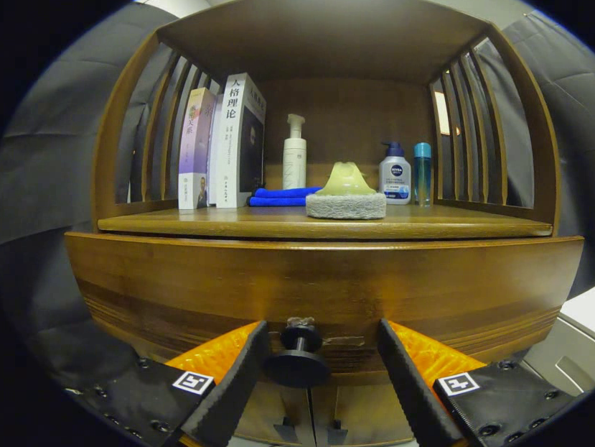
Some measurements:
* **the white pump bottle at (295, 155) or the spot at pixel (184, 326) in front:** the spot at pixel (184, 326)
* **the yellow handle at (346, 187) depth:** 7.7 inches
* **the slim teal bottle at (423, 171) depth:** 15.9 inches
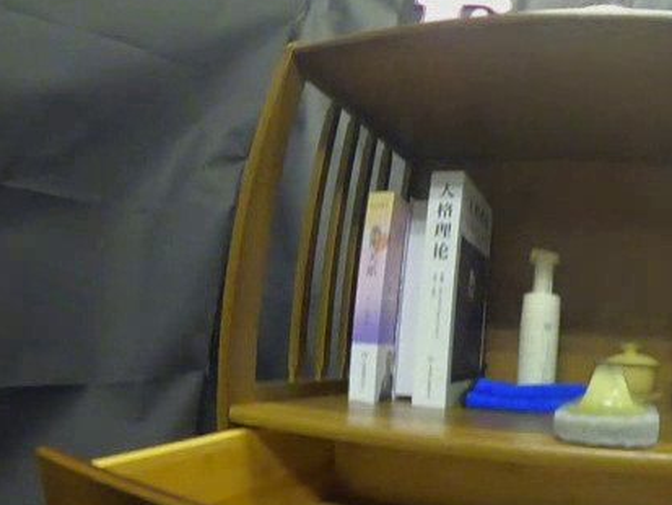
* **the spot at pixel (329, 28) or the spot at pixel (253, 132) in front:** the spot at pixel (253, 132)
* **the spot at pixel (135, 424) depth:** 35.4 inches
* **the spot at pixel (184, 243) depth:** 41.8 inches
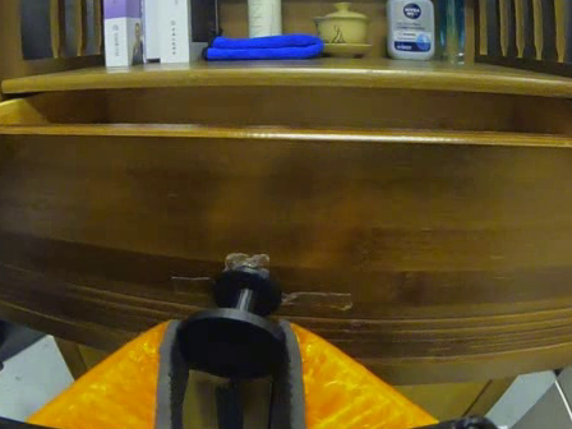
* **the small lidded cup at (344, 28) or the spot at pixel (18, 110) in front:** the spot at pixel (18, 110)
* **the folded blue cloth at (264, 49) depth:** 17.5 inches
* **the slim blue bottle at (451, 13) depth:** 18.3 inches
